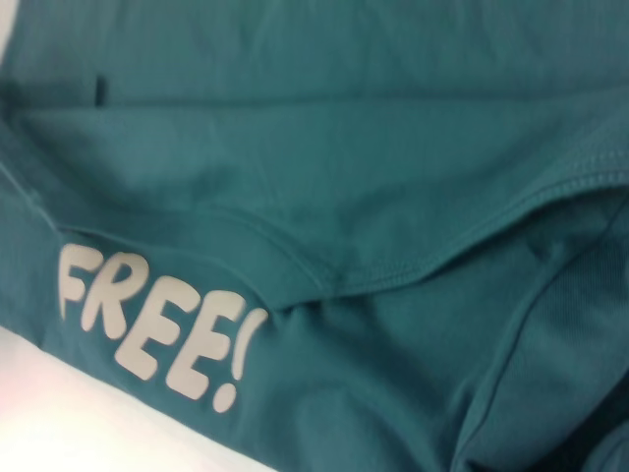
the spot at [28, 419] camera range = 37.2 cm.
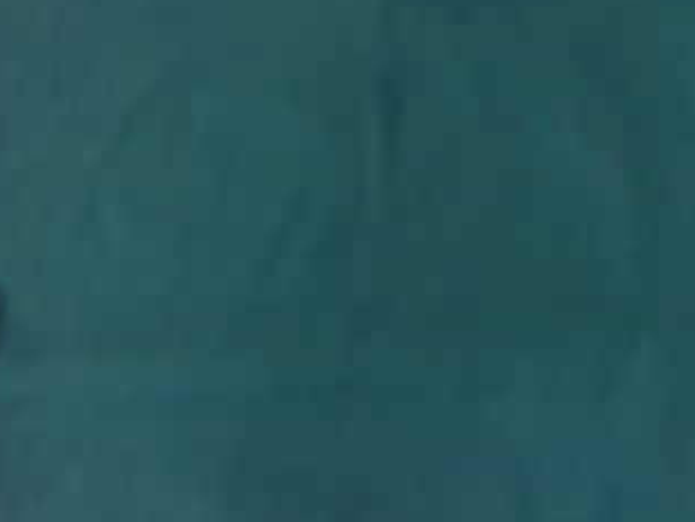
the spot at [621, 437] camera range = 30.2 cm.
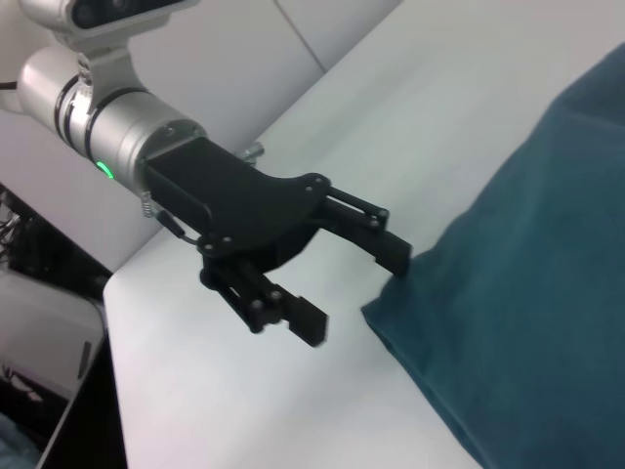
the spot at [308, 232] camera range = 33.8 cm.
